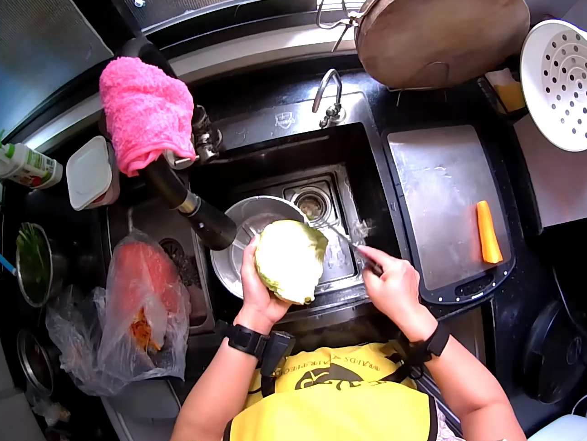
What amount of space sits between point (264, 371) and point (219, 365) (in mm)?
65

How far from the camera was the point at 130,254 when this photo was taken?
1.668 feet

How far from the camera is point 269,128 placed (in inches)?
21.72

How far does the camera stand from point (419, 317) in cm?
34.6

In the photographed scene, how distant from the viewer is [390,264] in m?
0.38

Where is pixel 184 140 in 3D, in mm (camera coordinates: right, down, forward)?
(-104, -74, 244)

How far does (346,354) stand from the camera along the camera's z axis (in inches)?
15.77

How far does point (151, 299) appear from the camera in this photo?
432 millimetres

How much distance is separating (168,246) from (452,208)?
2.144 ft

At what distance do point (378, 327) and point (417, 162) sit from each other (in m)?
0.34

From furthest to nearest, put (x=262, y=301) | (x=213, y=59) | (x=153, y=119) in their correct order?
(x=213, y=59), (x=262, y=301), (x=153, y=119)

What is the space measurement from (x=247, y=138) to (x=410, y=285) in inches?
16.31

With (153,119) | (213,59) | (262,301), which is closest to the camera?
(153,119)

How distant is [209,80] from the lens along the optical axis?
0.52m

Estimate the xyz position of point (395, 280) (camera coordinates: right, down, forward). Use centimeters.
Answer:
(14.2, 8.6, 36.9)

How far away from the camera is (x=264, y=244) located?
409mm

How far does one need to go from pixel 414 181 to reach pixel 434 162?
0.227 feet

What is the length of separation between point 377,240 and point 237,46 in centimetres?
55.5

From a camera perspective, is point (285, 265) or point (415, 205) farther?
point (415, 205)

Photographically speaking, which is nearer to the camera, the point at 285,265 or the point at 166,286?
the point at 285,265

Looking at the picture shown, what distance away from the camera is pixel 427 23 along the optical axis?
31.4 centimetres

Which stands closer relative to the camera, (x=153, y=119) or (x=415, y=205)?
(x=153, y=119)

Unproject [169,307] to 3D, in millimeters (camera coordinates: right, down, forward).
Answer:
(-248, 172, 500)
